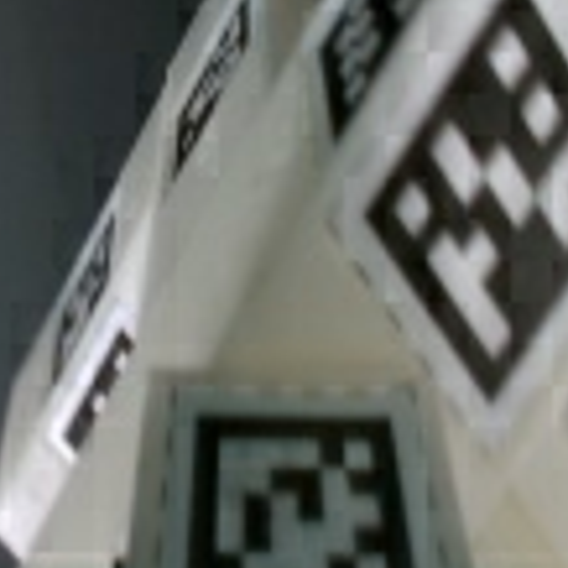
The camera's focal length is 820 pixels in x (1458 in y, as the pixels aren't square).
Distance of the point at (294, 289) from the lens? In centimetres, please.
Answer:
8.5 centimetres.
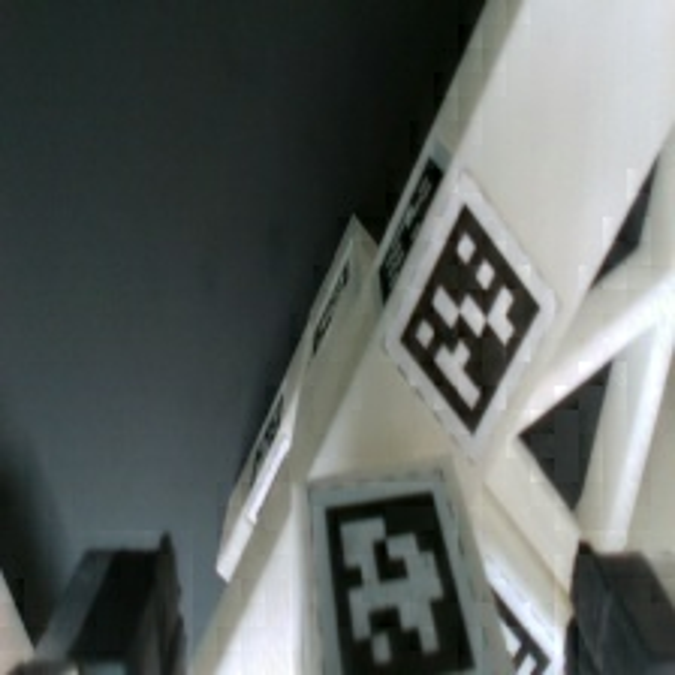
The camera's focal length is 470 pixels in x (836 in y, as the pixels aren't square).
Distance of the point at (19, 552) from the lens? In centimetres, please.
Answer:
21.8 centimetres.
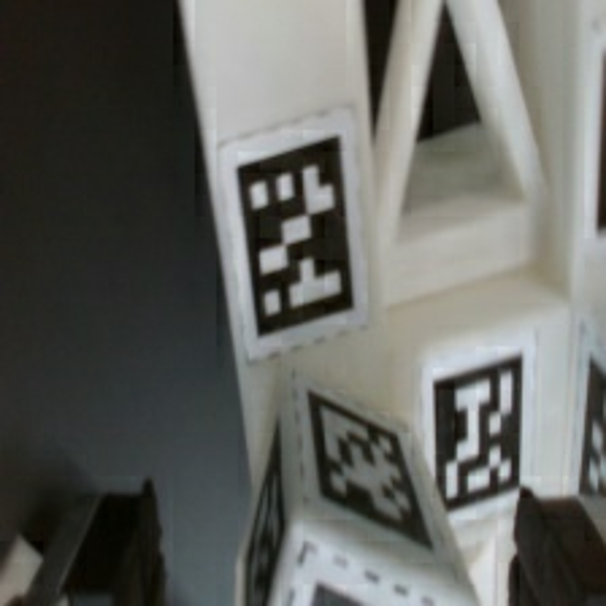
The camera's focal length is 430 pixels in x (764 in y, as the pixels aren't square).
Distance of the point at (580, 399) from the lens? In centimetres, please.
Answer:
8.8 centimetres.
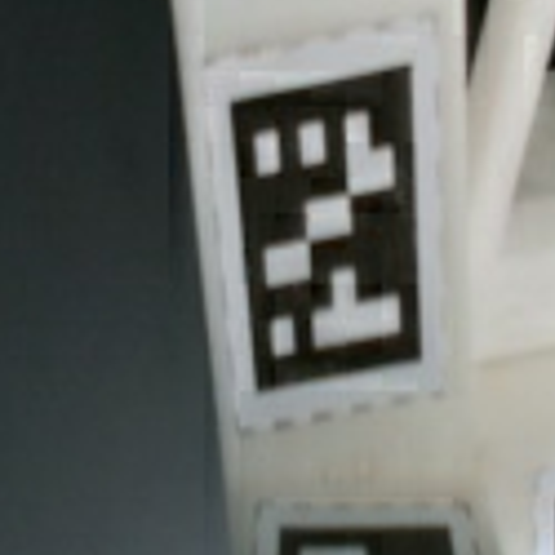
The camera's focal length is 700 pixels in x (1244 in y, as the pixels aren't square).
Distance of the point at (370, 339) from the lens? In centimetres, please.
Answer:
7.4 centimetres.
